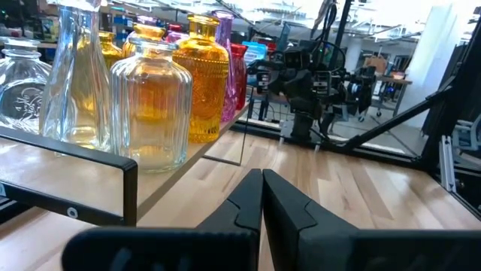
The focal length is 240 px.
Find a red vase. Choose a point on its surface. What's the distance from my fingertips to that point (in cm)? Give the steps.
Where the fingertips would meet: pixel (264, 180), depth ≈ 11.0 cm
Red vase: pixel (237, 48), depth ≈ 40.5 cm
Ahead = object depth - fingertip depth = 40.5 - 11.0 = 29.5 cm
Right of the fingertips ≈ -1.7 cm
Down from the fingertips ≈ -16.7 cm
Distance = √(ahead² + right² + down²) = √(29.5² + (-1.7)² + (-16.7)²) = 33.9 cm
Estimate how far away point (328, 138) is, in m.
0.739
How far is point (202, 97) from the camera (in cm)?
25.0
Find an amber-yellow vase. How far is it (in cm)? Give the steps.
Pixel: (201, 56)
Opposite edges: (200, 15), (200, 142)
Apparent size = 142 - 15 = 127 px
Real size ≈ 12.9 cm
Depth = focal length × real size / apparent size = 240 × 12.9 / 127 = 24.4 cm
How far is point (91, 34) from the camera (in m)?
0.191
